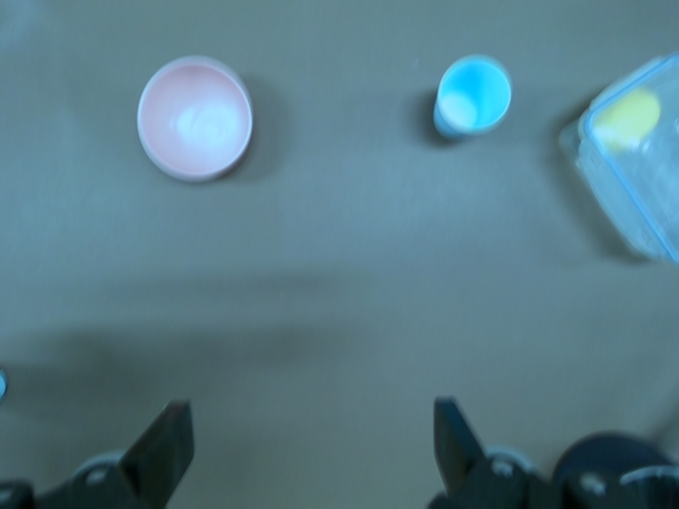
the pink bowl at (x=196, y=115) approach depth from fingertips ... 36.9 cm
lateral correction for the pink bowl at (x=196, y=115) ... Left
